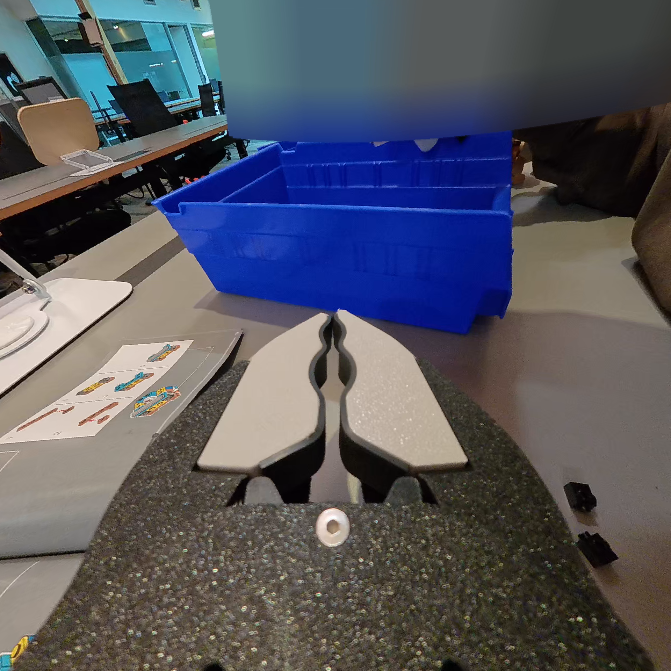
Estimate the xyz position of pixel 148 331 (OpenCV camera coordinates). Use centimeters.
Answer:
(-19.1, -0.4, 28.7)

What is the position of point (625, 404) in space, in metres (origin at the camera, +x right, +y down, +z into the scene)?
(0.177, 0.042, 0.171)

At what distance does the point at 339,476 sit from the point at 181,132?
9.363ft

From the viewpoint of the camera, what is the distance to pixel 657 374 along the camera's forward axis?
183mm

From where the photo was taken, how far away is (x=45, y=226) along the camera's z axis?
1.33 meters

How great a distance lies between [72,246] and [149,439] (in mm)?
2172

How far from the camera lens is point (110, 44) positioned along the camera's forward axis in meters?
4.91

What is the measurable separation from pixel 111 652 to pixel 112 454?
0.15 m

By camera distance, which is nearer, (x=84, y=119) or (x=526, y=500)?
(x=526, y=500)

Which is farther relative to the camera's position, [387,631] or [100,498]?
[100,498]

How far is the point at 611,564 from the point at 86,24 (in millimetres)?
6664

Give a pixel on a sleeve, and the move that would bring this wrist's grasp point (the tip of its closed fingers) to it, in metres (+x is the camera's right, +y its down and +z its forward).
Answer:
(653, 236), offset (0.268, -0.074, 0.092)

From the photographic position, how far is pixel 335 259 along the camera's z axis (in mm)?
215

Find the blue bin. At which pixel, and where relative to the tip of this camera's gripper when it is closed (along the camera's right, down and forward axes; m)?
(345,254), offset (0.008, -0.051, 0.064)

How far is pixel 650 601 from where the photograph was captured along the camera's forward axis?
4.47 inches

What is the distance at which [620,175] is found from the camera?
1.003 feet

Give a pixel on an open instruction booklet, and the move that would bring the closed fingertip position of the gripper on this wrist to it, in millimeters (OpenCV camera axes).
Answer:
[109,392], offset (-167, 51, 65)

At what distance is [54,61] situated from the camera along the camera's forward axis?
486.4 centimetres

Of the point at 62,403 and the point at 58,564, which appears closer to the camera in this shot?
the point at 58,564

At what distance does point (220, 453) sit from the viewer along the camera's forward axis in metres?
0.07
